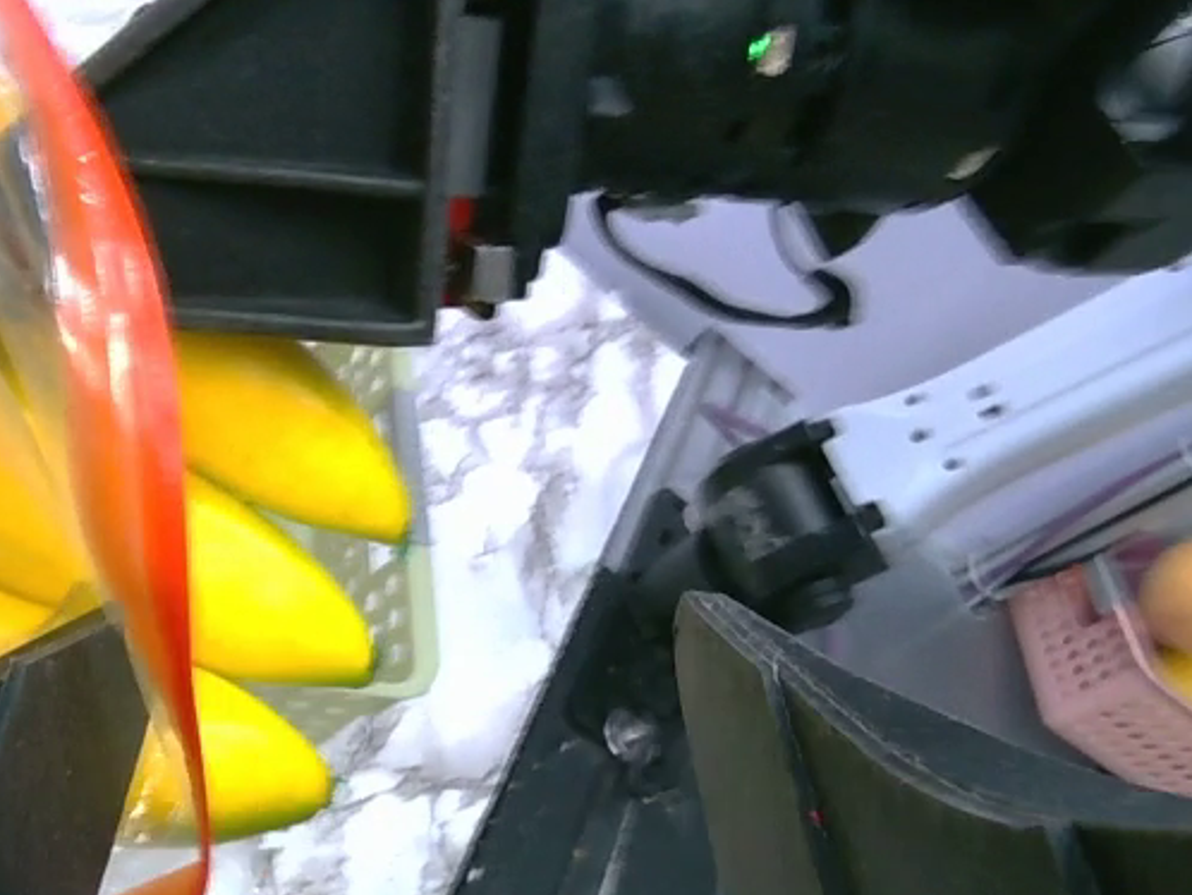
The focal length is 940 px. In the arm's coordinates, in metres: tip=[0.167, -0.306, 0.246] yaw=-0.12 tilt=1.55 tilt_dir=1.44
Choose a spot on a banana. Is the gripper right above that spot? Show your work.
Banana: at (276, 431)
Where the gripper would land: (360, 667)
Error right in the picture ~ -0.025 m
Error up in the picture ~ 0.033 m
Picture right, in the arm's axes = (cos(yaw), sin(yaw)) = (cos(-0.12), sin(-0.12)) = (0.993, -0.120)
Picture up, in the arm's axes = (-sin(yaw), cos(yaw)) = (0.120, 0.993)
Move = error right * picture right + error up * picture up = -0.025 * (0.993, -0.120) + 0.033 * (0.120, 0.993) = (-0.021, 0.036) m
Target = tip + move = (0.167, -0.306) + (-0.021, 0.036) = (0.146, -0.270) m
Length of the move = sqrt((-0.021)**2 + 0.036**2) = 0.042 m
Lined up (within 0.02 m)? 0.042 >= 0.02, so no
